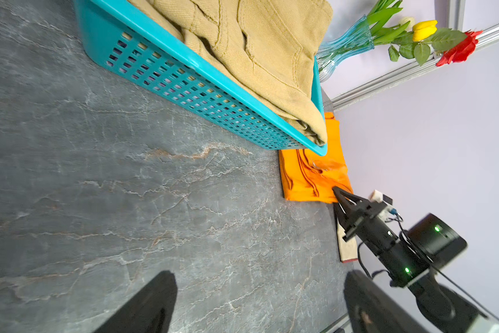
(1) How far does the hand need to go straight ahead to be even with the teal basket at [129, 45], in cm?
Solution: 11.3 centimeters.
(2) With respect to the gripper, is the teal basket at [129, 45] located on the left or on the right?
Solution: Left.
